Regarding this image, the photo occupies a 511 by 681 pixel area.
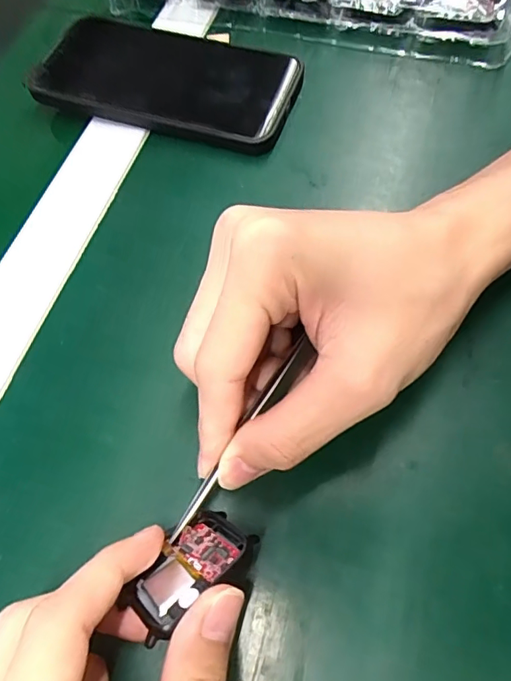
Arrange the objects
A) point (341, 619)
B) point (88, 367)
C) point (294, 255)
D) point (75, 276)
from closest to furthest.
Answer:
point (294, 255), point (341, 619), point (88, 367), point (75, 276)

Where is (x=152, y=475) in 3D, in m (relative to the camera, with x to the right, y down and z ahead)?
(-0.044, 0.057, 0.209)

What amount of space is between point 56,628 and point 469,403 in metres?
0.177

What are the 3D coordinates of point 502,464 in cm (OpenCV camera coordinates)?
(10.2, 5.1, 20.4)

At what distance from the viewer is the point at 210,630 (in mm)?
154

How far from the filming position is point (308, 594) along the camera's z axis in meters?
0.189

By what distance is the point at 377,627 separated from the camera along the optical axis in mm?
181

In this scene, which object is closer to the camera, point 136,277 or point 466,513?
point 466,513

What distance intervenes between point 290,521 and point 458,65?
0.966 feet

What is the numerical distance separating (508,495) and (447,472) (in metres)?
0.024

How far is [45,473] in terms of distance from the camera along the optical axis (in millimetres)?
211

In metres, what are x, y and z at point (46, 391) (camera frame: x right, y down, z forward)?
(-0.098, 0.024, 0.229)

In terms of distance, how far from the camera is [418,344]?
169 millimetres

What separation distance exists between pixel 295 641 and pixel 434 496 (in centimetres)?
7.7

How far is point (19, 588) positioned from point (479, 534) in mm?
180

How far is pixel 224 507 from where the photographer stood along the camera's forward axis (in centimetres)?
20.4

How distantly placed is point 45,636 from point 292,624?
0.292ft

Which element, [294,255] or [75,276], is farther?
[75,276]

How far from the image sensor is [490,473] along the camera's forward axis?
202 millimetres

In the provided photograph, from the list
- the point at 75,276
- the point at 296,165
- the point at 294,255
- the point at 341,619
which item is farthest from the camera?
the point at 296,165

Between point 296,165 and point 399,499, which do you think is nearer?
point 399,499

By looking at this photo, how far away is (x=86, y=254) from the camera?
0.261 m

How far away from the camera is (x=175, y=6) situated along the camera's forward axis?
1.147 ft
